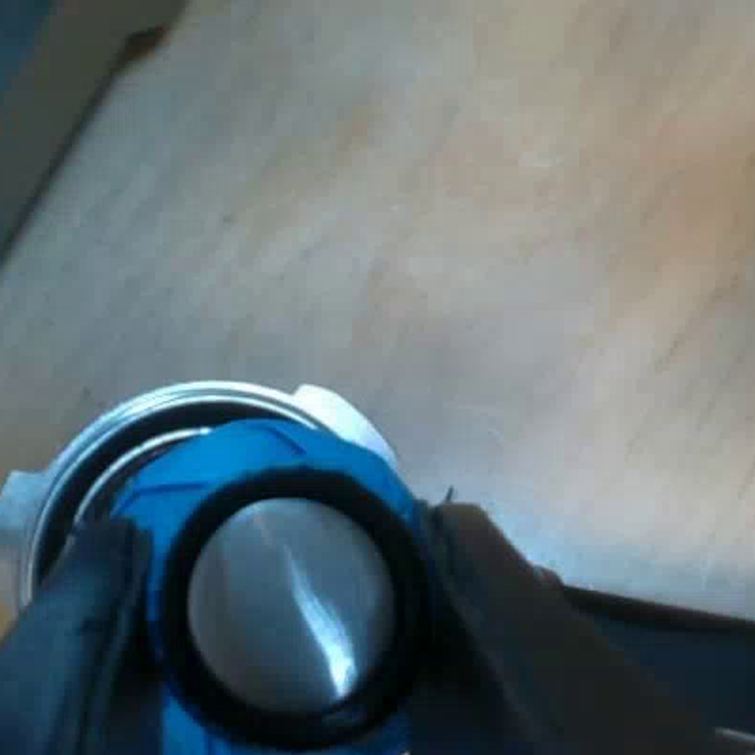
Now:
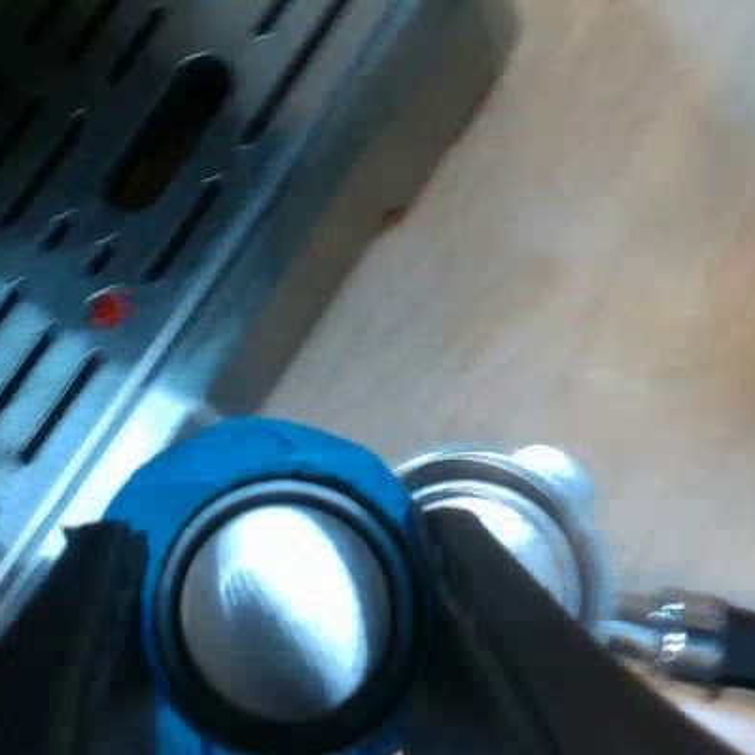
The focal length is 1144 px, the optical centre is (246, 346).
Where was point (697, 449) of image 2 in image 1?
[558, 360]
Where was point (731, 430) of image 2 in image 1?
[601, 332]
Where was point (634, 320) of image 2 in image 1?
[477, 183]
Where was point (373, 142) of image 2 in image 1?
out of view
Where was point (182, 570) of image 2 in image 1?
moved
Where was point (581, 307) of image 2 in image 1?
[407, 166]
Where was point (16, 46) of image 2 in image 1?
out of view
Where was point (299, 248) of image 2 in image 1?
out of view
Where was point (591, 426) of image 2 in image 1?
[421, 335]
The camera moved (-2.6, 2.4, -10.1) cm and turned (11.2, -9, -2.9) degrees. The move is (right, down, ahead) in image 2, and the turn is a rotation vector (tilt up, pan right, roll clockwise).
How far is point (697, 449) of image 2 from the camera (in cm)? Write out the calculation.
Same point in image 1: (558, 360)
Lens distortion: small
With the camera's turn undone = (558, 360) rotated by (-11.2, 9, 2.9) degrees = (765, 617)
Shift in y = 617 - 449 = 168 px
Pixels from centre = 617 - 346 = 271 px
Depth = (focal length * move down - pixels from centre * move ahead) / shift = (1144 * 2.4 - 271 * (-10.1)) / 168 = (2745.6 - (-2737.1)) / 168 = 5482.7 / 168 = 32.6 cm
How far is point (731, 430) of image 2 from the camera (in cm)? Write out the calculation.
Same point in image 1: (601, 332)
Lens distortion: small
With the camera's turn undone = (601, 332) rotated by (-11.2, 9, 2.9) degrees = (814, 590)
Shift in y = 590 - 430 = 160 px
Pixels from centre = 590 - 346 = 244 px
Depth = (focal length * move down - pixels from centre * move ahead) / shift = (1144 * 2.4 - 244 * (-10.1)) / 160 = (2745.6 - (-2464.4)) / 160 = 5210 / 160 = 32.6 cm
